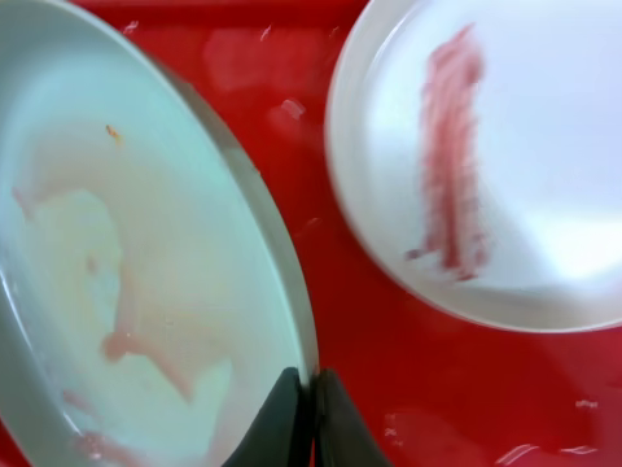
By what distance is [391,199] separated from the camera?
21.2 centimetres

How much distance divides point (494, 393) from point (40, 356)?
0.208 metres

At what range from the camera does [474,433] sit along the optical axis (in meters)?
0.206

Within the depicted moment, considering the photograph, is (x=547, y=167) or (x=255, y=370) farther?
(x=547, y=167)

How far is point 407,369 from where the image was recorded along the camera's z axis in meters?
0.215

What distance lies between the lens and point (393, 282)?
0.218m

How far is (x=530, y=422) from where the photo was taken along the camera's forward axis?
0.201 meters

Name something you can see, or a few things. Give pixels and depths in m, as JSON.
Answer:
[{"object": "white plate", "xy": [572, 117], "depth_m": 0.195}]

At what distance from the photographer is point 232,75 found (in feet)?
0.804

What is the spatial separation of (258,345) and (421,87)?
0.503 ft

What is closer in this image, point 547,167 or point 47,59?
point 47,59

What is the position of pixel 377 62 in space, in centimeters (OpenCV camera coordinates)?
(3.3, -8.5, 20.8)

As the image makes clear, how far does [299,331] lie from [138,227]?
73mm

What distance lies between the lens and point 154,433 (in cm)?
14.8

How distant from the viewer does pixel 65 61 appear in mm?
124

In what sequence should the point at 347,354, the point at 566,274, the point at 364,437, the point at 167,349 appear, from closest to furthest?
the point at 364,437 → the point at 167,349 → the point at 566,274 → the point at 347,354

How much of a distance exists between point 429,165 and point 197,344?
141 millimetres

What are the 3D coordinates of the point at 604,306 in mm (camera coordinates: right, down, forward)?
(129, 32, 184)
